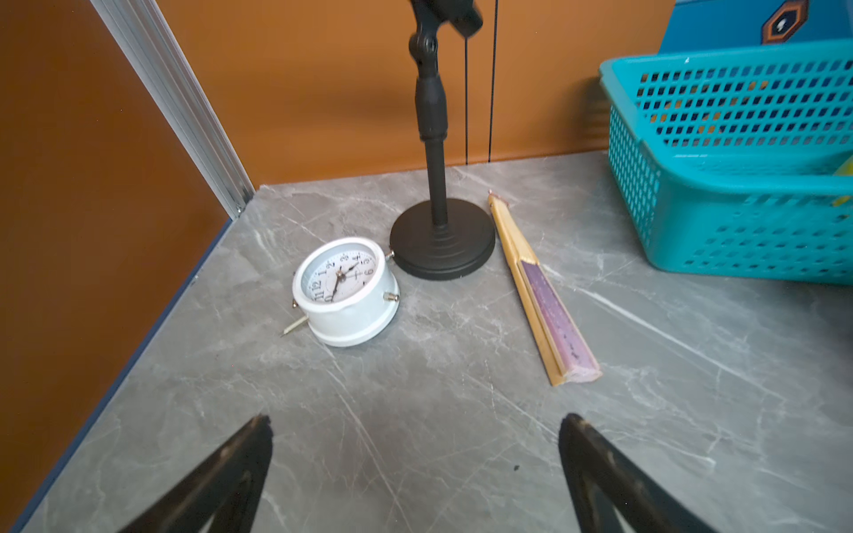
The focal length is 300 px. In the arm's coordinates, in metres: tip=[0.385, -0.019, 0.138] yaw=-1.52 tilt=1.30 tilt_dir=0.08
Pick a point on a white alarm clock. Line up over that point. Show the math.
White alarm clock: at (343, 285)
Where the gripper would land: (437, 516)
Offset right in the image: about -0.068 m
Offset up in the image: about 0.140 m
Image right, in the arm's axes = (cos(yaw), sin(yaw)) = (cos(-1.52), sin(-1.52)) = (0.051, -0.999)
Image up, in the arm's axes = (-sin(yaw), cos(yaw)) = (0.999, 0.051)
Move = offset right * image right + offset up * image up = -0.068 * (0.051, -0.999) + 0.140 * (0.999, 0.051) = (0.136, 0.075) m
New position = tip + move = (0.385, -0.019) + (0.136, 0.075) = (0.521, 0.056) m
Length of the move = sqrt(0.136^2 + 0.075^2) = 0.155 m
Lined up to begin with (within 0.02 m)? 0.155 >= 0.02, so no
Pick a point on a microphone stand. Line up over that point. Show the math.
Microphone stand: at (442, 244)
Where the gripper would land: (437, 516)
Offset right in the image: about 0.019 m
Offset up in the image: about 0.199 m
Image right, in the arm's axes = (cos(yaw), sin(yaw)) = (cos(-1.52), sin(-1.52)) = (0.051, -0.999)
Image up, in the arm's axes = (-sin(yaw), cos(yaw)) = (0.999, 0.051)
Move = offset right * image right + offset up * image up = 0.019 * (0.051, -0.999) + 0.199 * (0.999, 0.051) = (0.200, -0.009) m
New position = tip + move = (0.385, -0.019) + (0.200, -0.009) = (0.585, -0.028) m
Length of the move = sqrt(0.200^2 + (-0.009)^2) = 0.200 m
Lined up to begin with (within 0.02 m)? 0.200 >= 0.02, so no
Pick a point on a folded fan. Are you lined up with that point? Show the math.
Folded fan: at (540, 296)
Where the gripper would land: (437, 516)
Offset right in the image: about 0.094 m
Offset up in the image: about 0.127 m
Image right, in the arm's axes = (cos(yaw), sin(yaw)) = (cos(-1.52), sin(-1.52)) = (0.051, -0.999)
Image up, in the arm's axes = (-sin(yaw), cos(yaw)) = (0.999, 0.051)
Move = offset right * image right + offset up * image up = 0.094 * (0.051, -0.999) + 0.127 * (0.999, 0.051) = (0.132, -0.087) m
New position = tip + move = (0.385, -0.019) + (0.132, -0.087) = (0.517, -0.106) m
Length of the move = sqrt(0.132^2 + (-0.087)^2) = 0.158 m
Lined up (within 0.02 m)? 0.158 >= 0.02, so no
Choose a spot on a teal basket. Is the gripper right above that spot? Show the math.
Teal basket: at (739, 221)
Where the gripper would land: (437, 516)
Offset right in the image: about 0.217 m
Offset up in the image: about 0.128 m
Image right, in the arm's axes = (cos(yaw), sin(yaw)) = (cos(-1.52), sin(-1.52)) = (0.051, -0.999)
Image up, in the arm's axes = (-sin(yaw), cos(yaw)) = (0.999, 0.051)
Move = offset right * image right + offset up * image up = 0.217 * (0.051, -0.999) + 0.128 * (0.999, 0.051) = (0.139, -0.210) m
New position = tip + move = (0.385, -0.019) + (0.139, -0.210) = (0.524, -0.229) m
Length of the move = sqrt(0.139^2 + (-0.210)^2) = 0.252 m
Lined up (within 0.02 m)? 0.252 >= 0.02, so no
